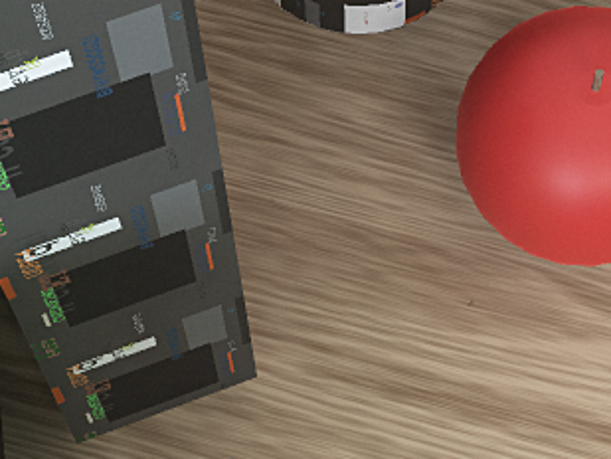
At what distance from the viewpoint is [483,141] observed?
647 millimetres

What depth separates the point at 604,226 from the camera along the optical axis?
64.1 cm

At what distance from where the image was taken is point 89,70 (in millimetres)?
452

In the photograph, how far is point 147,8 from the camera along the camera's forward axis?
1.432 ft
